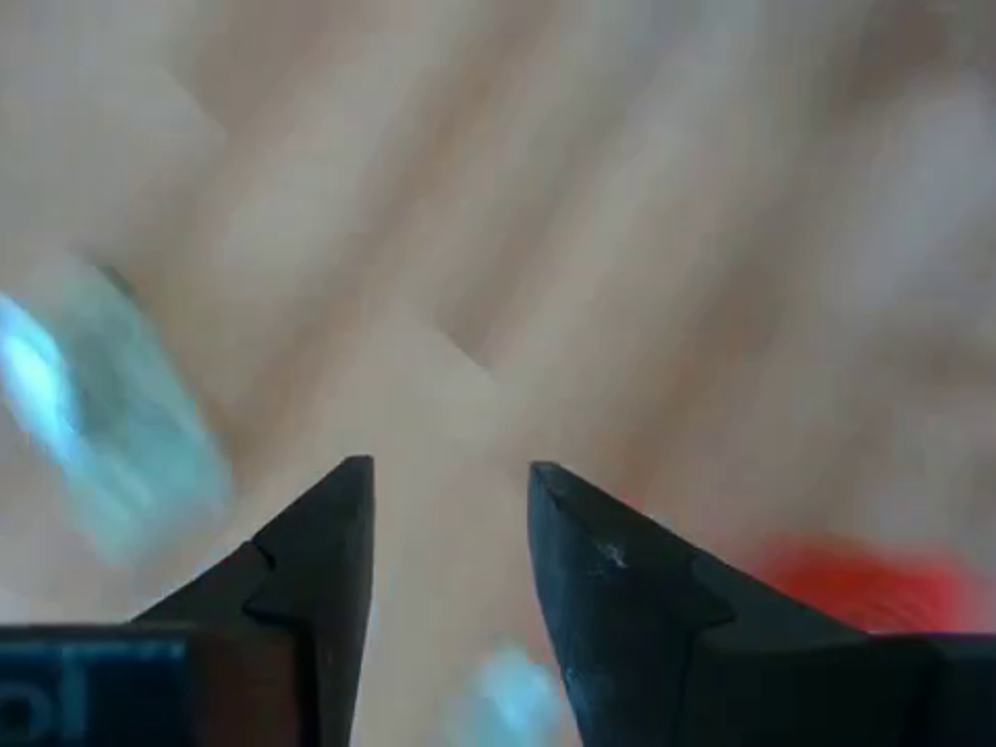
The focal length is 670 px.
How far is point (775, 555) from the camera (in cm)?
26.9
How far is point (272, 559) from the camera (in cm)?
7.2
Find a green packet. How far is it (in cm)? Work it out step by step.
Pixel: (100, 403)
Edges: (35, 283), (174, 538)
Size in the image = sqrt((174 - 35)^2 + (538 - 283)^2) = 290 px
Physical size: about 6.9 cm
Depth = focal length * physical size / size in the image = 670 * 6.9 / 290 = 15.9 cm
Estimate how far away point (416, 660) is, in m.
0.202
